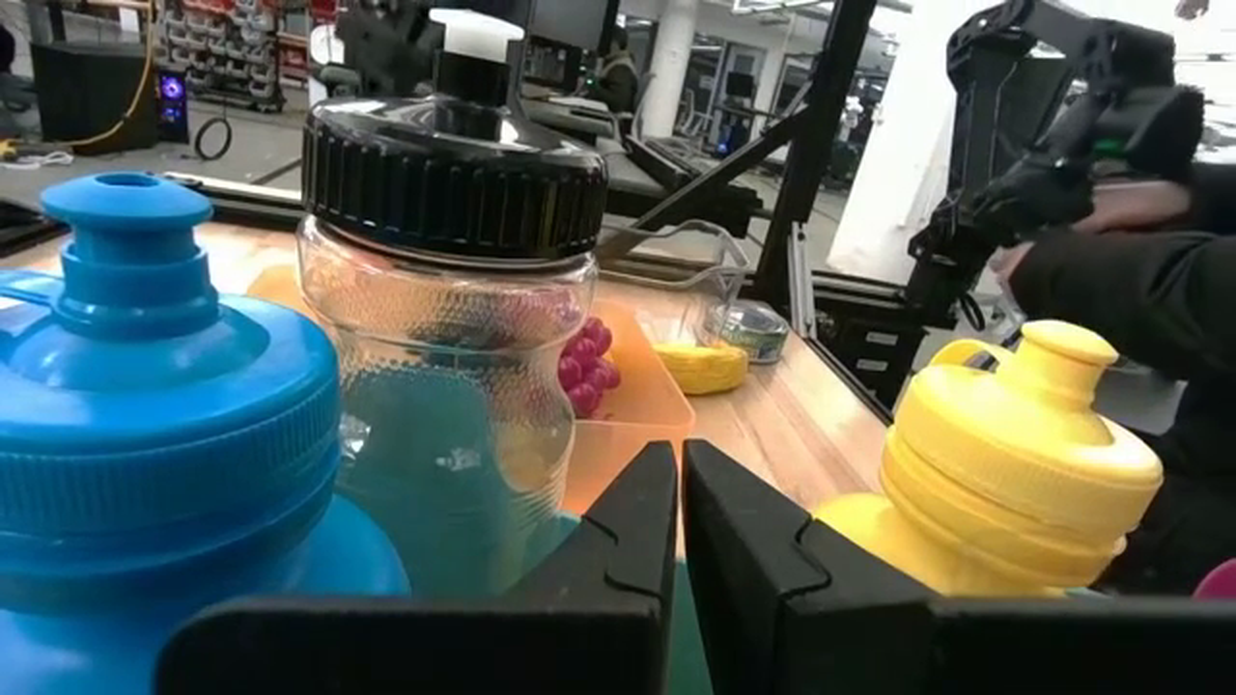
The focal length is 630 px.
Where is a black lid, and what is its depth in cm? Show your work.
Position in the image: (439, 176)
Edge pixels: (304, 142), (604, 167)
Size in the image = sqrt((604 - 304)**2 + (167 - 142)**2) = 301 px
Actual size ~ 6.1 cm
Distance from the camera = focal length * actual size / size in the image = 630 * 6.1 / 301 = 12.8 cm
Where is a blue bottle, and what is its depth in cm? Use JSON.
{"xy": [174, 512], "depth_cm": 7.7}
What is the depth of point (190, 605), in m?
0.08
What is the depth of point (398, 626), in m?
0.04
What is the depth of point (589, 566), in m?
0.06
